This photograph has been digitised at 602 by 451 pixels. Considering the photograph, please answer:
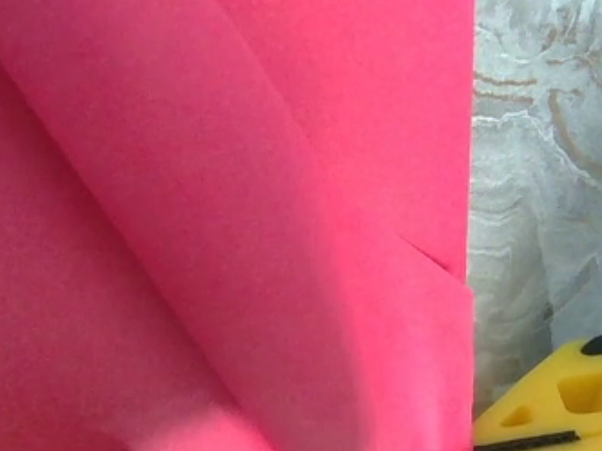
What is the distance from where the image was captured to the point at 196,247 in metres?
0.09

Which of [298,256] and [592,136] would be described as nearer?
[298,256]

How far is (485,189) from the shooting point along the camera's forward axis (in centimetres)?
13.3

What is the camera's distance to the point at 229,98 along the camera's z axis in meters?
0.08

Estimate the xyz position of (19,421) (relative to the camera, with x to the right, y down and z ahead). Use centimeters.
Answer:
(-3.1, 2.1, 7.7)

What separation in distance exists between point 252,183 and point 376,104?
0.083 feet

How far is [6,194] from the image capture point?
0.07 meters

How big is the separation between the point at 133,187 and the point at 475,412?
0.10 meters

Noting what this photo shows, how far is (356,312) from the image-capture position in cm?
10.6

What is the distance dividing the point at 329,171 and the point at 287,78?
1.5cm

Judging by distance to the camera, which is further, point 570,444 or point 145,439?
point 570,444

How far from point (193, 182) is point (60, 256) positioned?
1.7 cm

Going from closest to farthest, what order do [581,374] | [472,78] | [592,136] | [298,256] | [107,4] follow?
[107,4]
[298,256]
[472,78]
[581,374]
[592,136]

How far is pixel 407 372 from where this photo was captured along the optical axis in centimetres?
11.8

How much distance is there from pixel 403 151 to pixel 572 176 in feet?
0.21

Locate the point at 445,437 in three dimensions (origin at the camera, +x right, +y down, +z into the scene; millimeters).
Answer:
(26, 38, 127)

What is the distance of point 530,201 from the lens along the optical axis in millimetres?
144

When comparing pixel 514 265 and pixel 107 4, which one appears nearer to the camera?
pixel 107 4

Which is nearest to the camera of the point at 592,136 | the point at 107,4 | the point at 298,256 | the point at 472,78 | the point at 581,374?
the point at 107,4

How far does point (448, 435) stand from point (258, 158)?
6.9 centimetres

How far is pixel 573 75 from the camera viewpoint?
14.5 cm

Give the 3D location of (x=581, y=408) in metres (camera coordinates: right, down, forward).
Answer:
(0.054, 0.036, 0.137)

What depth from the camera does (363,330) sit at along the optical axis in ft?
0.36
